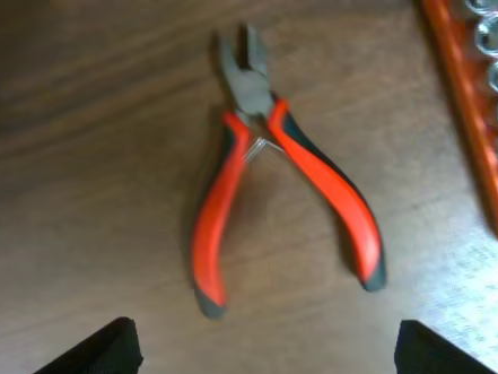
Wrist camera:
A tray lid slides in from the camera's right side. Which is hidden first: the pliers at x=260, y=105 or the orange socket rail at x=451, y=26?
the orange socket rail
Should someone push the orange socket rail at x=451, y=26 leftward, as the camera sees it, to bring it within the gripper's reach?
yes
